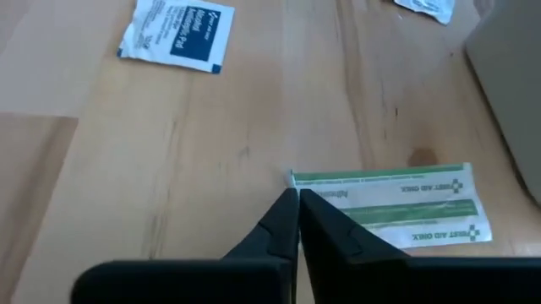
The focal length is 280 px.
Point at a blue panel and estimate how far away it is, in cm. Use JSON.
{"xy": [196, 36], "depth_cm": 14.4}
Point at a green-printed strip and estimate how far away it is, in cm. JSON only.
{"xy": [397, 203], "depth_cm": 11.9}
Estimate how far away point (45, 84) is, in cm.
12.3
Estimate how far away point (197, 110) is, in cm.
12.8
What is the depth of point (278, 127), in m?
0.130
